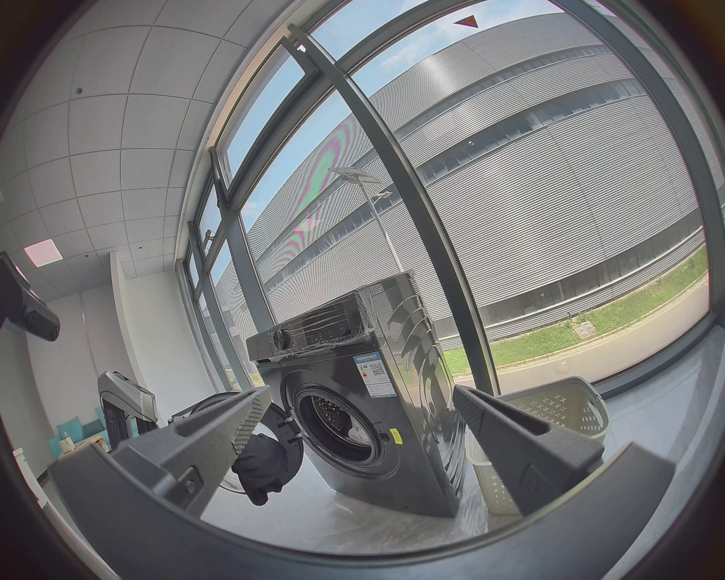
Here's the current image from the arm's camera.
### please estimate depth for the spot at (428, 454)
38.0 cm

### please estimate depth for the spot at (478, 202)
66.1 cm

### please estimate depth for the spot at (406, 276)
65.1 cm

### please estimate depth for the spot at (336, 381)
46.3 cm

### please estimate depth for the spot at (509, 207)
60.1 cm

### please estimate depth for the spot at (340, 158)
94.9 cm

